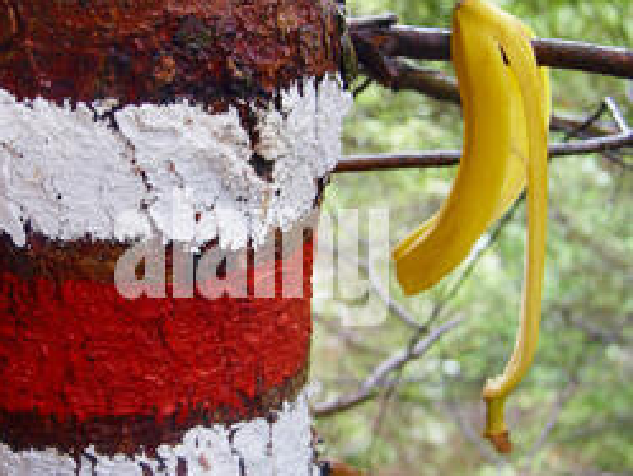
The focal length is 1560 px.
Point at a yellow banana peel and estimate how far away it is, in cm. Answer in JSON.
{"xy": [489, 176], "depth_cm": 65.6}
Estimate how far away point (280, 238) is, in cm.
60.3
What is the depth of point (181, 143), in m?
0.56
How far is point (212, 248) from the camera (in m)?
0.58
